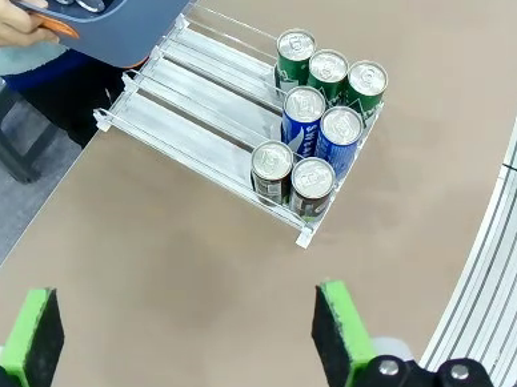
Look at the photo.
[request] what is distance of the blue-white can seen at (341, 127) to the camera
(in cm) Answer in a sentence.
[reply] From the lens, the blue-white can seen at (341, 127) is about 55.3 centimetres away.
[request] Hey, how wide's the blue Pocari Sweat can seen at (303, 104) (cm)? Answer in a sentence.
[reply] The real width of the blue Pocari Sweat can seen at (303, 104) is roughly 4.7 centimetres.
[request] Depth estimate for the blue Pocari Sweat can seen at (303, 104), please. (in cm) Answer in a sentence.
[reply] The blue Pocari Sweat can seen at (303, 104) has a depth from the camera of 57.4 centimetres.
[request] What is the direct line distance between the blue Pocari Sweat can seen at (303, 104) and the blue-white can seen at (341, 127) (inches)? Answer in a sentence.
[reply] The 3D distance between the blue Pocari Sweat can seen at (303, 104) and the blue-white can seen at (341, 127) comes to 2.2 inches.
